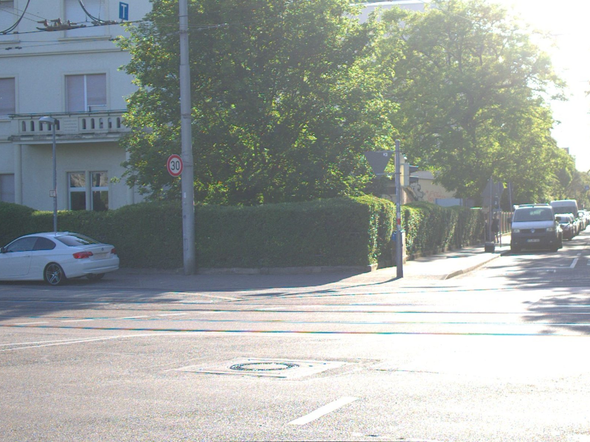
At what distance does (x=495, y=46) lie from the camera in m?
72.7

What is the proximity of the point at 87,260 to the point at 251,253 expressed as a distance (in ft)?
14.3

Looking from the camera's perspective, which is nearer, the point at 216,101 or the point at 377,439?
the point at 377,439

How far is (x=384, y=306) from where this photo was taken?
2117cm

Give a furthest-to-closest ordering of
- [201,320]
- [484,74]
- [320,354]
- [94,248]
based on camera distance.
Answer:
[484,74] → [94,248] → [201,320] → [320,354]

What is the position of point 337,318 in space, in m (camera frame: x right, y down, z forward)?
(0.63, 1.45, 18.88)

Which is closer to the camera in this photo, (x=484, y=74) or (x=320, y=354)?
(x=320, y=354)

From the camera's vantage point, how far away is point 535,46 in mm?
70382

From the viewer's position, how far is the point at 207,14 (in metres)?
38.0

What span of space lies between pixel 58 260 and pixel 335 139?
10.1 m

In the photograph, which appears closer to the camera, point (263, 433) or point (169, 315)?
point (263, 433)

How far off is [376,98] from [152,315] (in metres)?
20.5

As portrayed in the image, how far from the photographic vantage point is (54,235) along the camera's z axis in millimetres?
33910

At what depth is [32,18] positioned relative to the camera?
57710 millimetres

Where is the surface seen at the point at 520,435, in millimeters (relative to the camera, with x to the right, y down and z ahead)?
(1491, 1410, 8327)

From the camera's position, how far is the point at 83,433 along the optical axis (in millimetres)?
8461

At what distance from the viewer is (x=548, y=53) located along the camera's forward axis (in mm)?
71230

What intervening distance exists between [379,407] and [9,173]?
50542mm

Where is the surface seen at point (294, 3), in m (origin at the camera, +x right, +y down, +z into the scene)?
(-0.02, -6.92, 40.37)

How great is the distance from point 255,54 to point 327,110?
10.3 feet

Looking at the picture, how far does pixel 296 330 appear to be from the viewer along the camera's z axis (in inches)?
676

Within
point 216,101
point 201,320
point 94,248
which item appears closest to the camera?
point 201,320

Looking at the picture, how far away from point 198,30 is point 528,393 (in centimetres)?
2840
